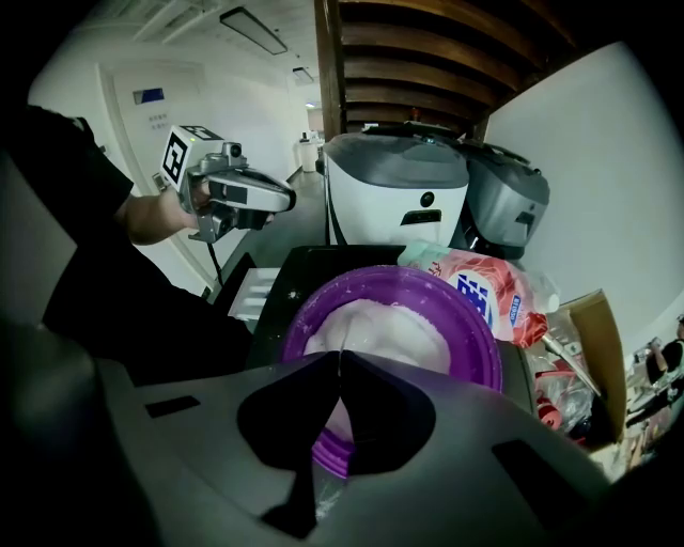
Q1. how far apart the surface at (423, 171) and the light bowl located at (483, 344)
A1. 47.0 cm.

Q2. What's the depth to the surface at (344, 213)?
A2. 57.1 cm.

Q3. From this vantage point, how far off is the surface at (288, 142)?
A3. 284.5 cm.

Q4. Depth estimate for the light bowl located at (483, 344), please.
A4. 10.2 cm.

Q5. Could you tell me how far apart the surface at (308, 178) and the surface at (288, 142) really are?
A5. 94.2 cm.

Q6. Is the camera more than 30 cm away from the surface at (426, 324)?
A6. No.

Q7. Tell me how far into the scene the surface at (423, 171) sits, measured from the camera.
A7. 38.9 cm.

Q8. How far away from the viewer does the surface at (265, 371) sit?
A8. 6.8 cm.

